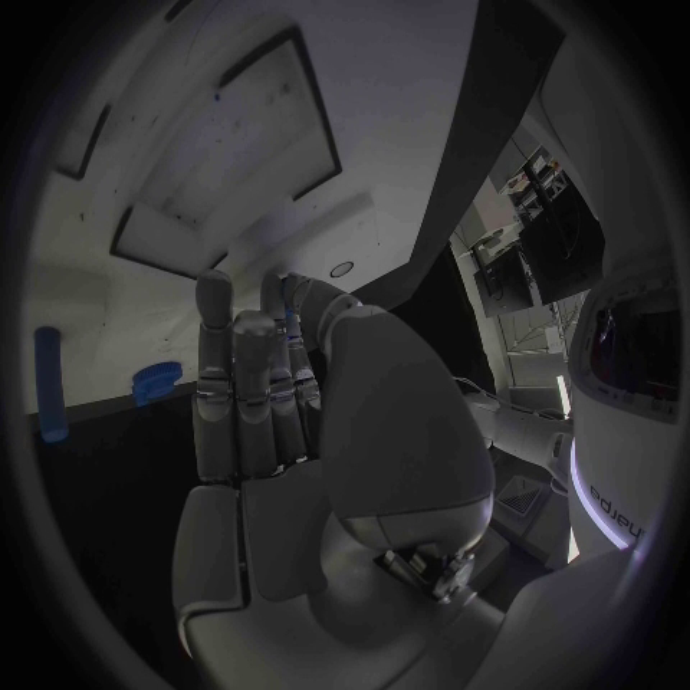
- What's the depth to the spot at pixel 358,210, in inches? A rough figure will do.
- About 4 inches
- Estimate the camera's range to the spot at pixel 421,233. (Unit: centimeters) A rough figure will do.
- About 18 centimeters
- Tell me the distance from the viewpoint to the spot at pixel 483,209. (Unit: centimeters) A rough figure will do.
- About 103 centimeters
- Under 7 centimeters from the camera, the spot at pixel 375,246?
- No
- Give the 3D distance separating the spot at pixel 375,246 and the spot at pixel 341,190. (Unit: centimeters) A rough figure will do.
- About 7 centimeters
